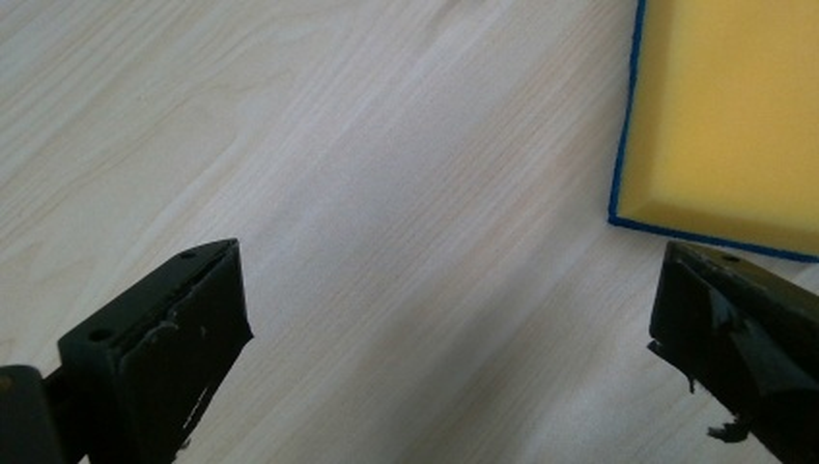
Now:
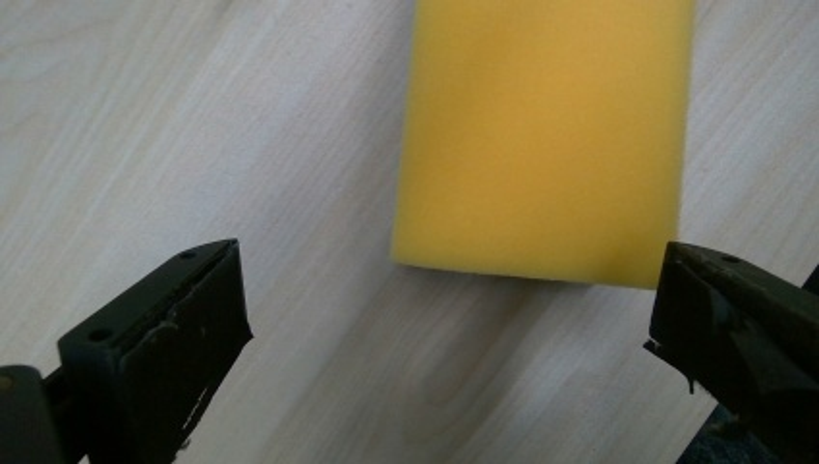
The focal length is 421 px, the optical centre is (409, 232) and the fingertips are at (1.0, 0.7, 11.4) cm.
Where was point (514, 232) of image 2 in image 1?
[773, 183]
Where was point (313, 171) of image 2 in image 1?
[528, 139]
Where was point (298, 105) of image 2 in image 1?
[518, 83]
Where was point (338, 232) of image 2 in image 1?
[550, 195]
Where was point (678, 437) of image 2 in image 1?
out of view
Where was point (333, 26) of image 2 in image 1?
[554, 18]
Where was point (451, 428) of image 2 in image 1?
[652, 394]
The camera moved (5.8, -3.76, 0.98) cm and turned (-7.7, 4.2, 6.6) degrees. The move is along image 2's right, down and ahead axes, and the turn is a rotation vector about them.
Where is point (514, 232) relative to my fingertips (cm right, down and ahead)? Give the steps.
Same point in image 1: (773, 183)
Lens distortion: small
With the camera's turn undone = (773, 183) rotated by (7.7, -4.2, -6.6) degrees = (721, 90)
Disparity in x = 721 − 514 = 207 px
Pixels from centre = 721 − 409 = 312 px
Depth = (focal length × move right − pixels from centre × move ahead) / disparity = (421 × 5.8 − 312 × 0.98) / 207 = (2441.8 − 305.76) / 207 = 2136.04 / 207 = 10.3 cm
Right of the camera = (x − centre x) × depth / focal length = (514 − 409) × 10.3 / 421 = 2.6 cm
Down from the camera = (y − centre y) × depth / focal length = (232 − 232) × 10.3 / 421 = 0.0 cm
From the fingertips = (right, down, depth) − fingertips = (2.6, 0.0, 10.3) − (1.0, 0.7, 11.4) = (1.6, -0.7, -1.1) cm
If I closed now, would that point be between the fingertips? maybe
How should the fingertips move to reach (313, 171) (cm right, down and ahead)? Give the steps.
Same point in image 1: (528, 139)
Lens distortion: small
With the camera's turn undone = (528, 139) rotated by (7.7, -4.2, -6.6) degrees = (485, 68)
Disparity in x = 485 − 313 = 172 px
Pixels from centre = 485 − 409 = 76 px
Depth = (focal length × move right − pixels from centre × move ahead) / disparity = (421 × 5.8 − 76 × 0.98) / 172 = (2441.8 − 74.48) / 172 = 2367.32 / 172 = 13.8 cm
Right of the camera = (x − centre x) × depth / focal length = (313 − 409) × 13.8 / 421 = -3.1 cm
Down from the camera = (y − centre y) × depth / focal length = (171 − 232) × 13.8 / 421 = -2.0 cm
From the fingertips = (right, down, depth) − fingertips = (-3.1, -2.0, 13.8) − (1.0, 0.7, 11.4) = (-4.1, -2.7, 2.4) cm
If I closed now, would that point be between the fingertips? no
